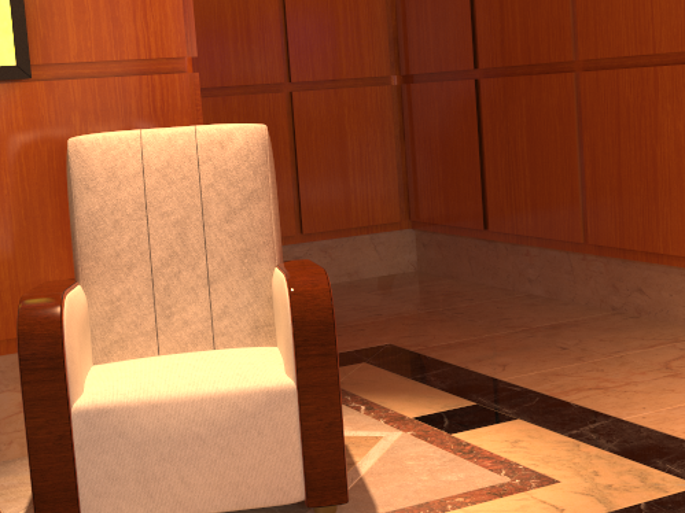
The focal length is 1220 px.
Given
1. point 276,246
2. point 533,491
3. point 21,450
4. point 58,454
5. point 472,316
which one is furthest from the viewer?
point 472,316

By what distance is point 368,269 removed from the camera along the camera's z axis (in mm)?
6686

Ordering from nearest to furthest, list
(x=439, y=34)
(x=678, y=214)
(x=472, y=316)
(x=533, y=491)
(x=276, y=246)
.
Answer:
(x=533, y=491), (x=276, y=246), (x=678, y=214), (x=472, y=316), (x=439, y=34)

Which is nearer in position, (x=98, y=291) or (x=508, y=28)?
(x=98, y=291)

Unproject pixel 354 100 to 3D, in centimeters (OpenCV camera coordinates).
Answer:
(7, -84, 650)

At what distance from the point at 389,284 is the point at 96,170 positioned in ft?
10.9

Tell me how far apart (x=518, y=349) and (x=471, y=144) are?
65.1 inches

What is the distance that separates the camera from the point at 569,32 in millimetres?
5210

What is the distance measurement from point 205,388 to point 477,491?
75 centimetres

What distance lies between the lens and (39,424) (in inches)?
112

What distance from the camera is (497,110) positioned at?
5793 mm

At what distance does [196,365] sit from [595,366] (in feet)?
5.86

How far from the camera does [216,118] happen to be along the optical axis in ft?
20.3

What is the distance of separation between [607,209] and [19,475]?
2.71m

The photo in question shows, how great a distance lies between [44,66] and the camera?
3.64 m

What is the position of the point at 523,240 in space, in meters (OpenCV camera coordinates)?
(0.87, -0.08, 5.77)

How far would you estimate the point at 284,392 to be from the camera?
2.92 m

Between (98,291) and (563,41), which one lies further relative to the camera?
(563,41)

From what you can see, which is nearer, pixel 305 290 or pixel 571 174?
pixel 305 290

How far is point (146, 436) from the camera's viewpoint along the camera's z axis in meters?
2.88

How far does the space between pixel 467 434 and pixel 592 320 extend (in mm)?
1662

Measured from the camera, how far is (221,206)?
3274 mm

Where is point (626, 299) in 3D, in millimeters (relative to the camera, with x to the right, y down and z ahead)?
(1219, 185, 5175)
